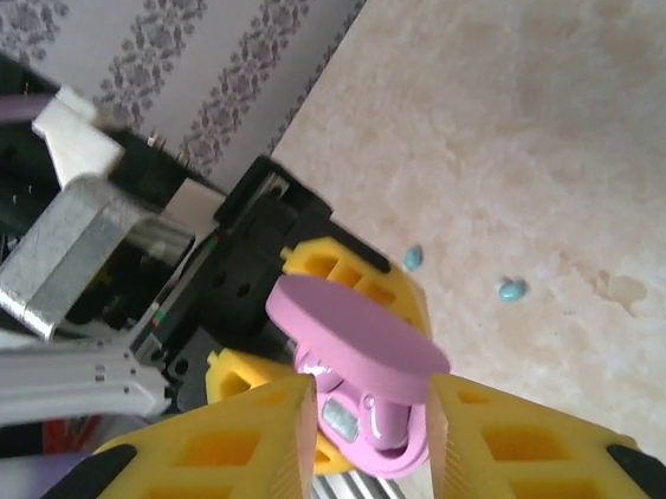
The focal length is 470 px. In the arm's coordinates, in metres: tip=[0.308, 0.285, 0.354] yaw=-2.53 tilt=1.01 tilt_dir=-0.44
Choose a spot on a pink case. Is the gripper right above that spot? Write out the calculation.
Pink case: pixel (373, 363)
Where the gripper would land: (654, 400)
Error right in the image ≈ -0.009 m
Error up in the image ≈ 0.008 m
Image right, in the arm's axes = (cos(yaw), sin(yaw)) = (cos(-2.53), sin(-2.53)) = (-0.819, -0.574)
Image up, in the arm's axes = (-sin(yaw), cos(yaw)) = (0.574, -0.819)
Move = error right × image right + error up × image up = -0.009 × (-0.819, -0.574) + 0.008 × (0.574, -0.819) = (0.012, -0.001) m
Target = tip + move = (0.308, 0.285) + (0.012, -0.001) = (0.320, 0.284) m
Distance to move = √(0.012² + (-0.001)²) = 0.012 m
Lined up (within 0.02 m)? 0.012 < 0.02, so yes
